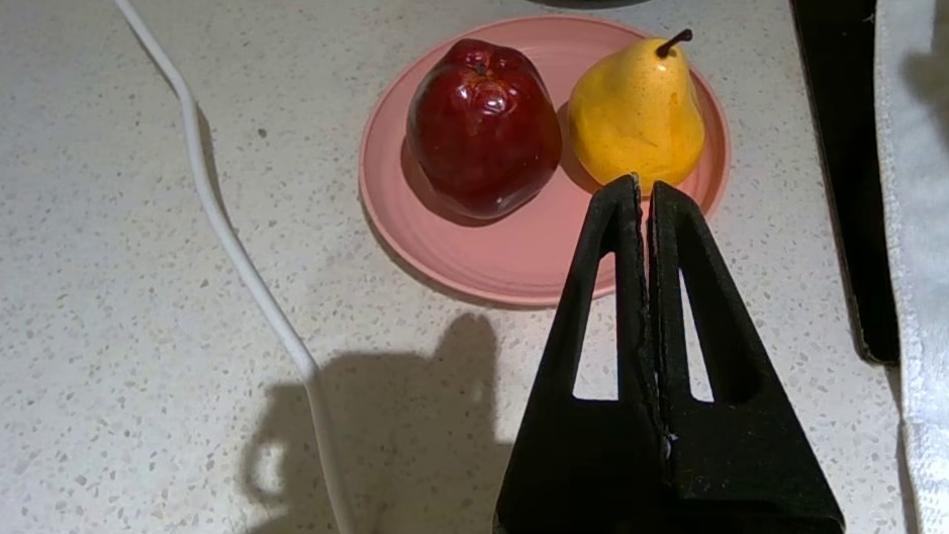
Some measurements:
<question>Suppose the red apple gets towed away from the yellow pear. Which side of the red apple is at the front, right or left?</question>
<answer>left</answer>
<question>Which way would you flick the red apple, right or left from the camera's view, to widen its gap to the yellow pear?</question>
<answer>left</answer>
